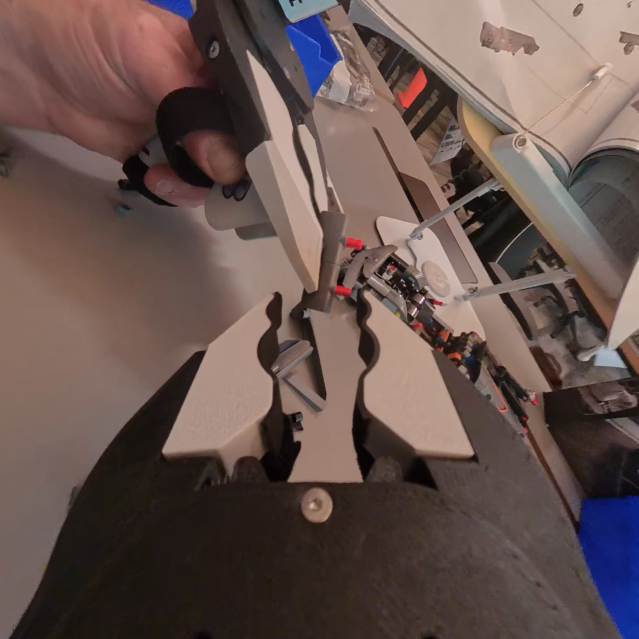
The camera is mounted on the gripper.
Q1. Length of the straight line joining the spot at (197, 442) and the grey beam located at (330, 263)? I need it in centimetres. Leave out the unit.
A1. 9.4

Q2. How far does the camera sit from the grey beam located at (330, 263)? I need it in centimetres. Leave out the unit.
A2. 13.1

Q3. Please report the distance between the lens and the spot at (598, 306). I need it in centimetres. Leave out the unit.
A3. 30.1

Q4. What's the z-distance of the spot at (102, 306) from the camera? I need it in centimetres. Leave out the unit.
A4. 17.2

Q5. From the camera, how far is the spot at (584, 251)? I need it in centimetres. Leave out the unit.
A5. 26.9

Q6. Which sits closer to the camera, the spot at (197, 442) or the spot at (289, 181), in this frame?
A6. spot at (197, 442)

